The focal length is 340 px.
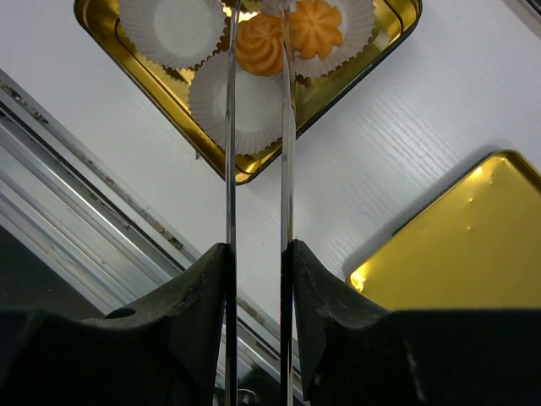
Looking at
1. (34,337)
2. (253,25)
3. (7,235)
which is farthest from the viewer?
(7,235)

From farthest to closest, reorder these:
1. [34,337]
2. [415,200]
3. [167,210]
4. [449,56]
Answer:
[167,210], [415,200], [449,56], [34,337]

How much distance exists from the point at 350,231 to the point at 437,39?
0.536 feet

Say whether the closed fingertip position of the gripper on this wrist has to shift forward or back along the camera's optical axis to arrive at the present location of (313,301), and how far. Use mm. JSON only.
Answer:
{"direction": "back", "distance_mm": 67}

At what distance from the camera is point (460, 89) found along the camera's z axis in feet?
0.83

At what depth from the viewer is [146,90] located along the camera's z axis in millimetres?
234

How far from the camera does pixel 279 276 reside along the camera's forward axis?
31.4cm

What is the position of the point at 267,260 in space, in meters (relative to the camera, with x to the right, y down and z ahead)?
(-0.004, 0.052, 0.312)

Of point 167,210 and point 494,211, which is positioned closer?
point 494,211

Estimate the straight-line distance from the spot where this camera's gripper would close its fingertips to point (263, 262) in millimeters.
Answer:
168

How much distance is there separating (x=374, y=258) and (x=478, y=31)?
0.19 m

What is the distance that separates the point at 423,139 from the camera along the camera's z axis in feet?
0.87

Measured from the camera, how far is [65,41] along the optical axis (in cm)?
28.5

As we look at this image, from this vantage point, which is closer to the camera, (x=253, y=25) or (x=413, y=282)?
(x=253, y=25)

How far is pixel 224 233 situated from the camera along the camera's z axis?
0.31 m

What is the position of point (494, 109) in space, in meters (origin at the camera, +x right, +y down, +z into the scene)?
(0.170, -0.073, 0.253)

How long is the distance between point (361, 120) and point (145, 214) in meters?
0.21

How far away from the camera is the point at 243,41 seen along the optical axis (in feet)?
0.71

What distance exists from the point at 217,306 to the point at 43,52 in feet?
1.02

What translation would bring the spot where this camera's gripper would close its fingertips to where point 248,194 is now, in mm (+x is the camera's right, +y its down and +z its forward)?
(-15, -29, 149)

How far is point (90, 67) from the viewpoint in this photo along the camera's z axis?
0.946ft

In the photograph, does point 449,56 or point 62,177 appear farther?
point 62,177

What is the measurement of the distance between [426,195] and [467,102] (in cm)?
7.8

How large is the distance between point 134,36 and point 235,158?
11.6 centimetres

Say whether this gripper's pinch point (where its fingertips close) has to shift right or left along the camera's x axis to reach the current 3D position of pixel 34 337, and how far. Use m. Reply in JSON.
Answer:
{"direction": "left", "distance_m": 0.018}

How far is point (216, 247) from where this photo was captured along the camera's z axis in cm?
13.3

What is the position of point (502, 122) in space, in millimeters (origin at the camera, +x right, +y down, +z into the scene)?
(177, -64, 254)
